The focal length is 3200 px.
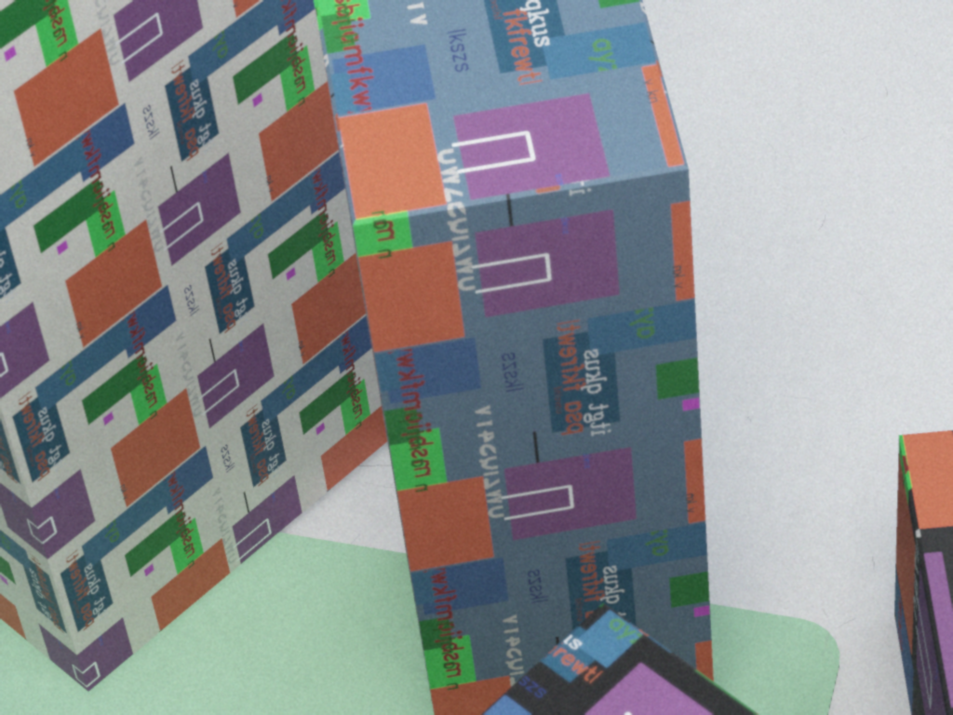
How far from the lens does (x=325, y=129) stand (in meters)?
0.747

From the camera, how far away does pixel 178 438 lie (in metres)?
0.767

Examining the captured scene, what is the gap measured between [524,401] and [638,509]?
4.9 centimetres

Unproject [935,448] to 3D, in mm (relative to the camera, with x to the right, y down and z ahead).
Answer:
(105, 21, 733)

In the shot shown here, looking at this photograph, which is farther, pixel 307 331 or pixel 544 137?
pixel 307 331

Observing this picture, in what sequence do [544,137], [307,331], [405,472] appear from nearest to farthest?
[544,137], [405,472], [307,331]

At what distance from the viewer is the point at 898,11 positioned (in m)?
0.930

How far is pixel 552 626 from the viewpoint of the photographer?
0.735 meters

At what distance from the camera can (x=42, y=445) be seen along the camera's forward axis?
0.729 meters

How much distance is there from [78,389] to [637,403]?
13.4cm

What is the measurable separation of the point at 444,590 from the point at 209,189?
0.105 metres

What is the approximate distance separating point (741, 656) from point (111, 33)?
22.9 centimetres

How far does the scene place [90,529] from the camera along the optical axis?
2.492 ft

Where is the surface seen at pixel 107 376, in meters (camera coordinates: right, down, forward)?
(-0.084, 0.004, 0.734)

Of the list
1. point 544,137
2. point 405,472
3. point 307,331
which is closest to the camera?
point 544,137

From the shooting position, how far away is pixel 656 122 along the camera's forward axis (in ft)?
2.088

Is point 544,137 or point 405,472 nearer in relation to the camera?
point 544,137

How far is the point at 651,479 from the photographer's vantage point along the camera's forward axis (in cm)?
70.0

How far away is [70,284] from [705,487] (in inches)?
7.67

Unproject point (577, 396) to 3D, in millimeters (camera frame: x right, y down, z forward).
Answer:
(21, 8, 675)

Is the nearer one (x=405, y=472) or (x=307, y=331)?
(x=405, y=472)

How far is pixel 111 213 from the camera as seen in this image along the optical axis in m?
0.704

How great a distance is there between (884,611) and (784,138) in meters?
0.165
